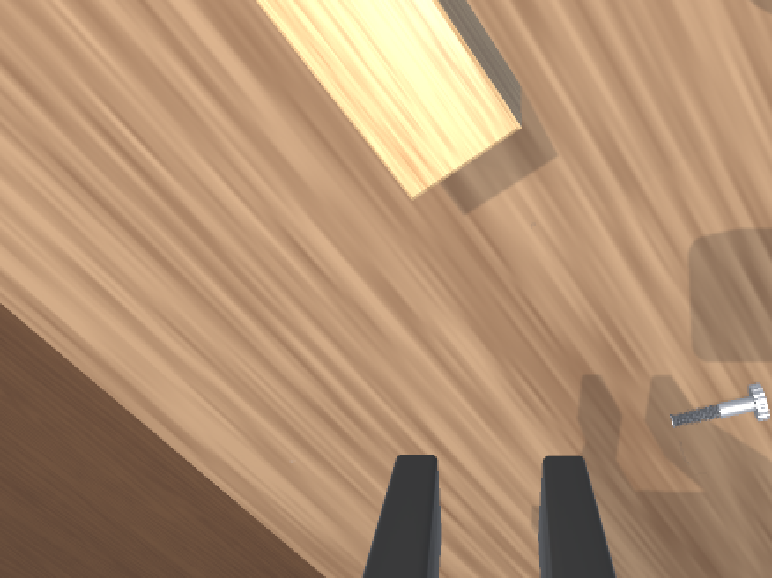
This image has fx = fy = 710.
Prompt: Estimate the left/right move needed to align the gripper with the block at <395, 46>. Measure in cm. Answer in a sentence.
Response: To line the gripper up with the block at <395, 46>, it needs to move 2.4 cm left.

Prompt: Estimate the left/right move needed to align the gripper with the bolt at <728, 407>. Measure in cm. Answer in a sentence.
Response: To line the gripper up with the bolt at <728, 407>, it needs to move 9.2 cm right.

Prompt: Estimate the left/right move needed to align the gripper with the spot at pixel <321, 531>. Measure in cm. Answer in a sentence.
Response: To line the gripper up with the spot at pixel <321, 531>, it needs to move 7.9 cm left.

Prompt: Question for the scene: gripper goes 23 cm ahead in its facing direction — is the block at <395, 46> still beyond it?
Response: no

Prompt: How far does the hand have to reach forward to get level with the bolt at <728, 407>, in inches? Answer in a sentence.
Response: The approach-axis offset between the TCP and the bolt at <728, 407> is 5.3 in.

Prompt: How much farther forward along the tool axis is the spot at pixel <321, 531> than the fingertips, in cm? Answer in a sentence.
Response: The gripper's remaining advance to be level with the spot at pixel <321, 531> is 14.7 cm.

